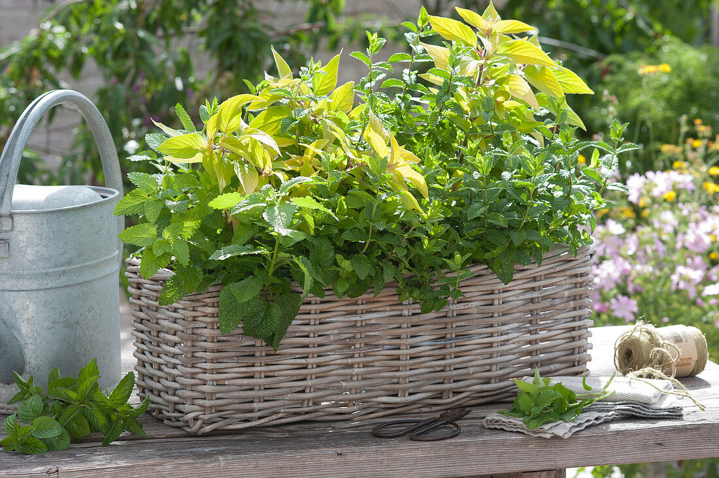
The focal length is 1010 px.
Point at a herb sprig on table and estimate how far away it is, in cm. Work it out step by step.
Location: (551, 400)
Edge pixels: (500, 412), (613, 393)
Apparent span = √((613 - 500)² + (412 - 393)²) = 115 px
True span ≈ 13.3 cm
Distance = focal length · true span / apparent span = 1010 · 13.3 / 115 = 116.8 cm
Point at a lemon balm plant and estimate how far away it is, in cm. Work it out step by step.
Location: (275, 199)
Edge pixels: (124, 240), (418, 158)
Apparent span = √((418 - 124)² + (240 - 158)²) = 305 px
True span ≈ 33.2 cm
Distance = focal length · true span / apparent span = 1010 · 33.2 / 305 = 109.9 cm
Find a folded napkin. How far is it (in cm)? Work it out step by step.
Location: (602, 409)
Edge pixels: (484, 424), (674, 395)
Apparent span = √((674 - 484)² + (424 - 395)²) = 192 px
True span ≈ 23.2 cm
Distance = focal length · true span / apparent span = 1010 · 23.2 / 192 = 122.0 cm
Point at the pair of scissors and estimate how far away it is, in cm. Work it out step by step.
Location: (423, 427)
Edge pixels: (372, 434), (468, 413)
Apparent span = √((468 - 372)² + (434 - 413)²) = 98 px
True span ≈ 11.3 cm
Distance = focal length · true span / apparent span = 1010 · 11.3 / 98 = 116.5 cm
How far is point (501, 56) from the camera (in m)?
1.210
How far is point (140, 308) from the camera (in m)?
1.208
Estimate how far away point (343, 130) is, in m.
1.163
